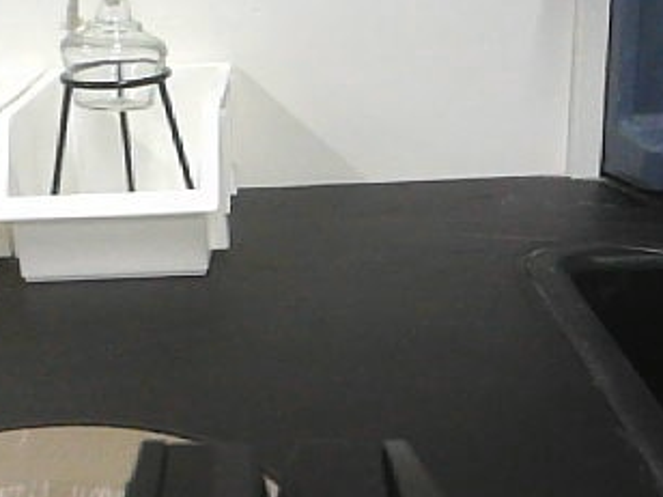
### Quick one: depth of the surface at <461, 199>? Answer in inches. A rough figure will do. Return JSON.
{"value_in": 34}

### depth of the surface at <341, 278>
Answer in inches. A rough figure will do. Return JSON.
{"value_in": 28}

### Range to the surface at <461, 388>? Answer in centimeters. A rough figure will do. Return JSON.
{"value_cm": 57}

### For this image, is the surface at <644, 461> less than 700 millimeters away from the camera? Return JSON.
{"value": true}

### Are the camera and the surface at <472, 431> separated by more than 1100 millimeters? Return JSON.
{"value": false}

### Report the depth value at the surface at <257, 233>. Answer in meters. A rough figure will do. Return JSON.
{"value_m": 0.81}

